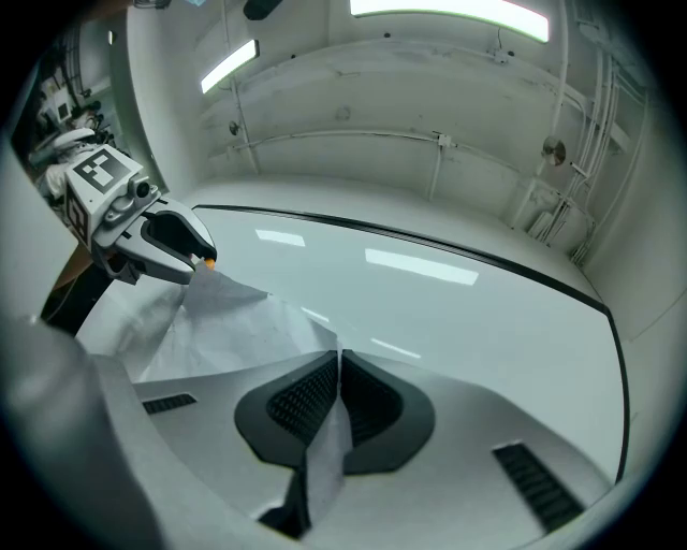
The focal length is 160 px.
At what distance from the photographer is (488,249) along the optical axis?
0.818 m

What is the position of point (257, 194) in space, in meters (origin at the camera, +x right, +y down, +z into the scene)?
(-0.912, -0.835, 1.493)

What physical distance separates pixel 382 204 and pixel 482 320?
121.3 centimetres

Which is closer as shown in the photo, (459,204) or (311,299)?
(311,299)

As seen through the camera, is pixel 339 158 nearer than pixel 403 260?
No

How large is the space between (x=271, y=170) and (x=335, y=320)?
2.426 metres

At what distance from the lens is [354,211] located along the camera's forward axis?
1.134 m

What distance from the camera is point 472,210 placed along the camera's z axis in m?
1.123

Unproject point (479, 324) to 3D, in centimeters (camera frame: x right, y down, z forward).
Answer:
(12.7, 4.7, 12.2)

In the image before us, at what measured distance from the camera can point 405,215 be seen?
1.072 meters

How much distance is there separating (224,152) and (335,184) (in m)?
2.253

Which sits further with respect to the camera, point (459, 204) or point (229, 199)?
point (229, 199)

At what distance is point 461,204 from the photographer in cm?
117.2

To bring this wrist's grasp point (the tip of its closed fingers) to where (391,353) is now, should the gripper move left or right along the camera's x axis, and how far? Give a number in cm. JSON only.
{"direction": "right", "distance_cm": 4.5}

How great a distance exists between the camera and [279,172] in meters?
1.817

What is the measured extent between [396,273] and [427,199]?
1.380 meters

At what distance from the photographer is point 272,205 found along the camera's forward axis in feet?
4.232

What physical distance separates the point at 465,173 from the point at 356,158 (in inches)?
37.58

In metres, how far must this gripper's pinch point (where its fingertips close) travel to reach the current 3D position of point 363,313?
0.050

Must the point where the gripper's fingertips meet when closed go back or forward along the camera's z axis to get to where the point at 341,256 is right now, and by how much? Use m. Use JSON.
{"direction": "forward", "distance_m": 0.092}

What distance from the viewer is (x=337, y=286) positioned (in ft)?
0.554

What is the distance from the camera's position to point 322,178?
5.188ft

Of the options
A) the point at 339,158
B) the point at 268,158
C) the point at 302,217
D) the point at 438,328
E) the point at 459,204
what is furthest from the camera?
the point at 268,158

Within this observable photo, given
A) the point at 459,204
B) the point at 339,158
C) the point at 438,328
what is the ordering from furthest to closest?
the point at 339,158, the point at 459,204, the point at 438,328

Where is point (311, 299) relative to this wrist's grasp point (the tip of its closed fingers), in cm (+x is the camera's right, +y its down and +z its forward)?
(-2.5, -2.8, 5.3)

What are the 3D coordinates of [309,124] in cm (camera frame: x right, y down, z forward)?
(-36.9, -163.2, 137.1)

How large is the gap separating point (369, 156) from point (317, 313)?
1.586 m
